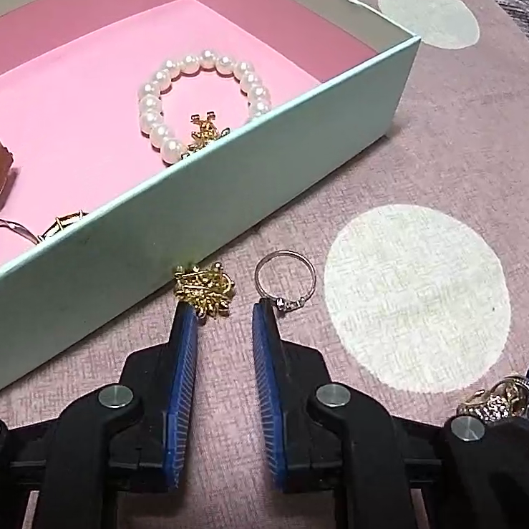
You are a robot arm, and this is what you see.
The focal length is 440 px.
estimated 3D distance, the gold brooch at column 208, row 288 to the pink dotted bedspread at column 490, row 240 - 0.106 m
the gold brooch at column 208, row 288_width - 0.018 m
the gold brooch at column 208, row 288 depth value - 0.130 m
